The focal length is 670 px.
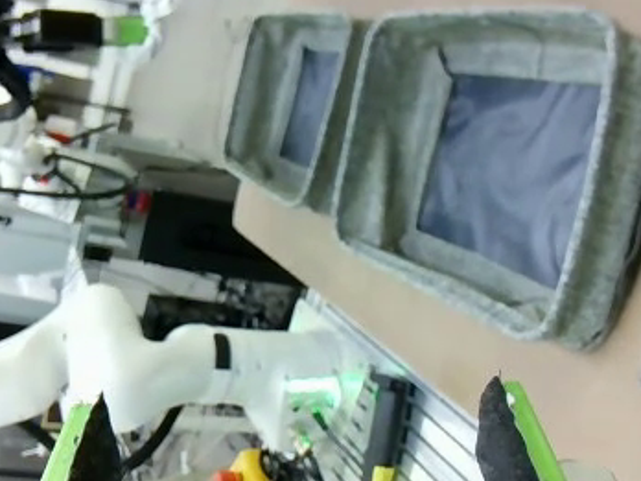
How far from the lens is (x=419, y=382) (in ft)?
2.786

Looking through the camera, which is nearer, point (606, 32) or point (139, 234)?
point (606, 32)

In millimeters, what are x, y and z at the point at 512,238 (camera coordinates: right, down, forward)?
(158, -1, 541)

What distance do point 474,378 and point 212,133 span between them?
3701 millimetres

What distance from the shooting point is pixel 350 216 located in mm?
641

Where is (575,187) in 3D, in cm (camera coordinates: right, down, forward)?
(19.4, -4.0, 48.6)

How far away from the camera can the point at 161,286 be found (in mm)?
3144

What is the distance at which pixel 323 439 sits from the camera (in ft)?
3.167

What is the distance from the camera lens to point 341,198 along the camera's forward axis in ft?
2.085

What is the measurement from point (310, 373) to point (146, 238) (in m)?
1.220

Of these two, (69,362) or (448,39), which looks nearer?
(448,39)

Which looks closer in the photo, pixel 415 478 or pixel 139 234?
pixel 415 478

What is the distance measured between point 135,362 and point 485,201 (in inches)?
19.26

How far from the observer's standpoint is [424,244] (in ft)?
2.076

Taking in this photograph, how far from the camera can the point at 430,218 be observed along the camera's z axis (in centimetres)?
63.6

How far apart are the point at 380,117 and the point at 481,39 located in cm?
12.5

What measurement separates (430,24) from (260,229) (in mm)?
486

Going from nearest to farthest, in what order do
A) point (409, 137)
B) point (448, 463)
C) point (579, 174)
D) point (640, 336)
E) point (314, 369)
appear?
point (640, 336) → point (579, 174) → point (409, 137) → point (448, 463) → point (314, 369)

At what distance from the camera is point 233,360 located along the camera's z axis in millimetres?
919

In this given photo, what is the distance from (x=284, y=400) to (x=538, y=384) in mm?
520

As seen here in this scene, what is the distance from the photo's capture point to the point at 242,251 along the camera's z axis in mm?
2222

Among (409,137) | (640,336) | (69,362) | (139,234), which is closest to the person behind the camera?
(640,336)

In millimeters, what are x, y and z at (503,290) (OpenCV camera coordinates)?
(148, 40, 529)
